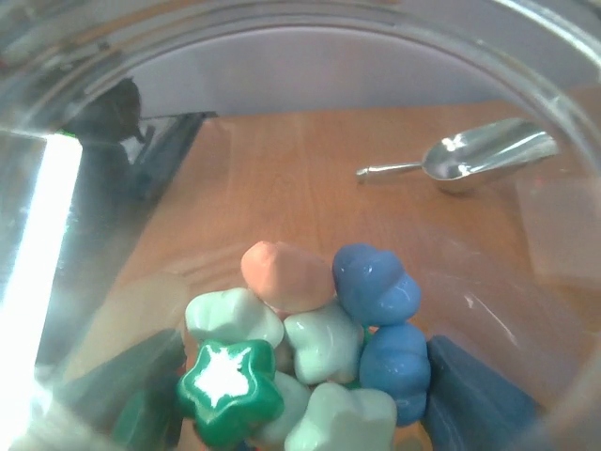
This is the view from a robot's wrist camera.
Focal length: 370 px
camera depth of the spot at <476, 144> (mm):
344
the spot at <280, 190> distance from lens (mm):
381
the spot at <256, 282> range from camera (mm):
93
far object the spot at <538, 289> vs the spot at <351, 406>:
spot at <538, 289>
